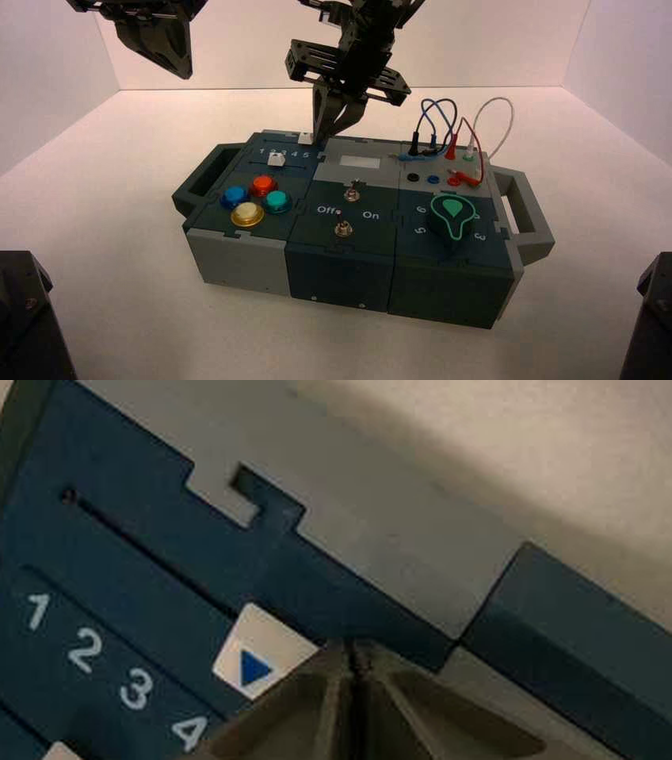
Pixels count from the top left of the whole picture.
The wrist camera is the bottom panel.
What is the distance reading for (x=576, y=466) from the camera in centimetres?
21.3

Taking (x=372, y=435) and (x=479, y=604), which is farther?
(x=372, y=435)

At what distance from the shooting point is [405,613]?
5.76 inches

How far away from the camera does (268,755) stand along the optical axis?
0.093 m

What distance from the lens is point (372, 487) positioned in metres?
0.170

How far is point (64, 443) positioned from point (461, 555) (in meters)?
0.086

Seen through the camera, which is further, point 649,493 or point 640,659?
point 649,493

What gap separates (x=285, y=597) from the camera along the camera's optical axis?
153 millimetres

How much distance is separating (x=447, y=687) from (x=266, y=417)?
3.46 inches

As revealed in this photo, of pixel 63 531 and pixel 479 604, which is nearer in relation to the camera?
pixel 479 604

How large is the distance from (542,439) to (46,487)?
0.426 feet

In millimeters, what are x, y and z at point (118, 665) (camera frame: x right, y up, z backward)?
(-47, -21, -168)

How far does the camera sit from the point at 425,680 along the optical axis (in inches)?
4.58

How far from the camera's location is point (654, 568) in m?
0.212

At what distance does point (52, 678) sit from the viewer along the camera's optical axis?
0.175 m

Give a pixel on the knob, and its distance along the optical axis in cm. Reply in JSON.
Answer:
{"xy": [266, 650], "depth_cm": 14.9}

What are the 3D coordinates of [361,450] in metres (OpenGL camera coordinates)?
(0.006, 0.030, -0.198)

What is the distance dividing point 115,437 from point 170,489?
1.6 cm
